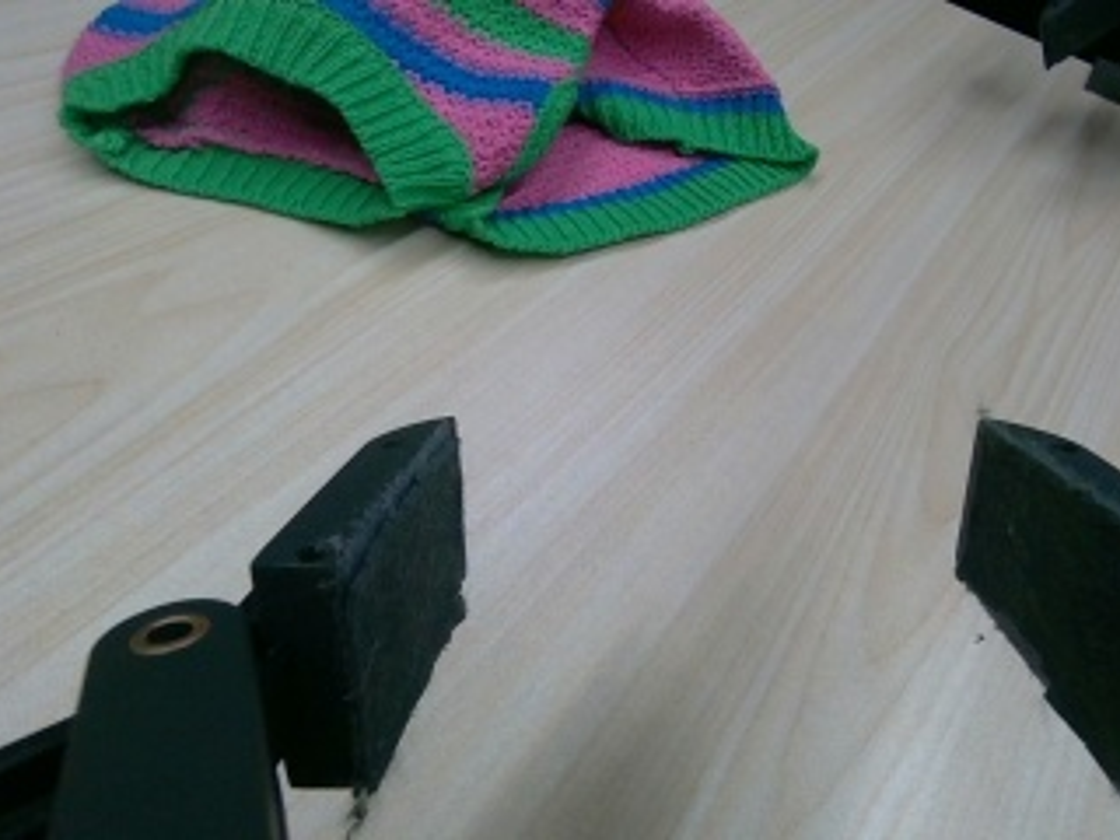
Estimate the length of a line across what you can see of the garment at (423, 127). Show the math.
True span ≈ 22.1 cm
Endpoints: (64, 127), (792, 127)
Span in the image = 792 - 64 = 728 px
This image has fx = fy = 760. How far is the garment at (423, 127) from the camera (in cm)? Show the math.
Depth = focal length · true span / span in the image = 760 · 22.1 / 728 = 23.1 cm
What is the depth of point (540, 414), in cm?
18.4
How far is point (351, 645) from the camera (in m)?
0.067
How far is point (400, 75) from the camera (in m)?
0.211
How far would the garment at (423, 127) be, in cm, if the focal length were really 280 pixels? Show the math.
Depth = focal length · true span / span in the image = 280 · 22.1 / 728 = 8.5 cm
